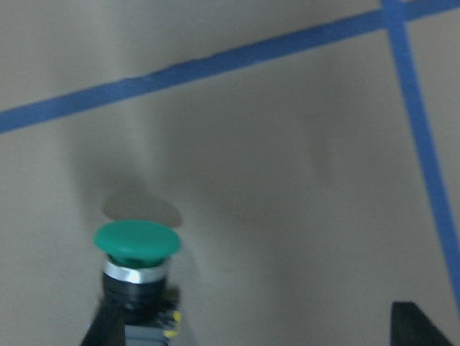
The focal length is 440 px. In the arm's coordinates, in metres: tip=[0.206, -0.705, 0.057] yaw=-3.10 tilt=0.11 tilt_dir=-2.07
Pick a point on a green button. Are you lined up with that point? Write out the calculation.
Green button: at (138, 244)
Where the gripper would land: (238, 268)
Gap right in the image ~ -0.045 m
Gap up in the image ~ 0.021 m
Image right, in the arm's axes = (cos(yaw), sin(yaw)) = (cos(-3.10), sin(-3.10)) = (-0.999, -0.042)
Image up, in the arm's axes = (-sin(yaw), cos(yaw)) = (0.042, -0.999)
Move = gap right * image right + gap up * image up = -0.045 * (-0.999, -0.042) + 0.021 * (0.042, -0.999) = (0.046, -0.019) m
Target = tip + move = (0.206, -0.705) + (0.046, -0.019) = (0.252, -0.724) m
Distance to move = sqrt(0.046**2 + (-0.019)**2) = 0.050 m
Lined up (within 0.02 m)? 0.050 >= 0.02, so no
